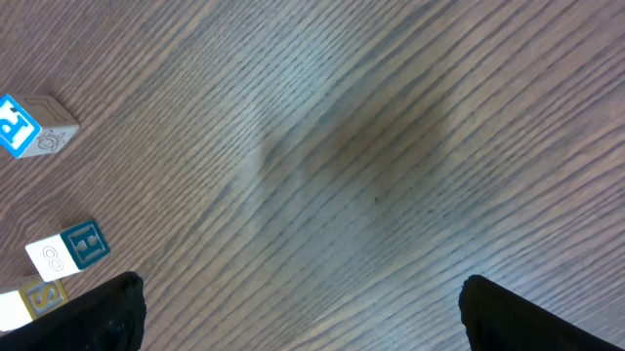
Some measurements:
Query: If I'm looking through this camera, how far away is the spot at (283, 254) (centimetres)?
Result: The depth is 23.1 cm.
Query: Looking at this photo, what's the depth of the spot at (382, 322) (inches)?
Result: The spot at (382, 322) sits about 9.2 in away.
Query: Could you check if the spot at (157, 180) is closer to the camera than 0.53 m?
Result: yes
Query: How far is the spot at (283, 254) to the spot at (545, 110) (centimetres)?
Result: My estimate is 19.3 cm.
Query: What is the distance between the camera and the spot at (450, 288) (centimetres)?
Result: 22.2 cm.
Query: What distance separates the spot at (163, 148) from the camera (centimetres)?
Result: It's about 22.5 cm away.
